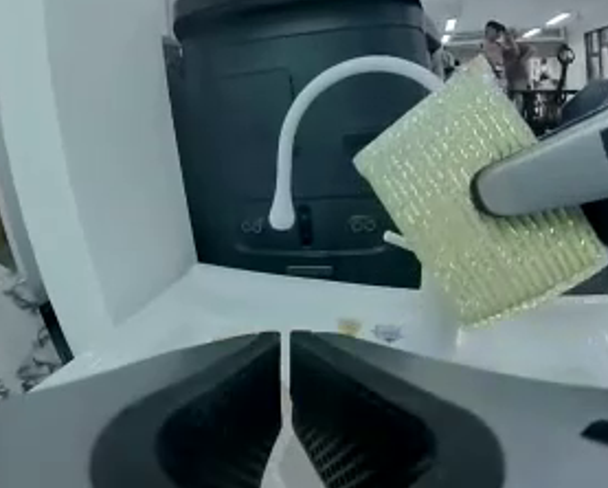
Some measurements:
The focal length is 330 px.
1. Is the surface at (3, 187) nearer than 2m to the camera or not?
Yes.
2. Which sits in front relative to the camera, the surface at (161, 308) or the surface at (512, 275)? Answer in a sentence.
It looks like the surface at (512, 275) is nearer.
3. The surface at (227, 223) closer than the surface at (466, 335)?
No.
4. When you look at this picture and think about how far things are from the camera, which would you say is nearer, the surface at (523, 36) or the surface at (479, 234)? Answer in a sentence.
The surface at (479, 234) is closer.
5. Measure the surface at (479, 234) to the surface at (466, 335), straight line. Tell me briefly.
~0.336m
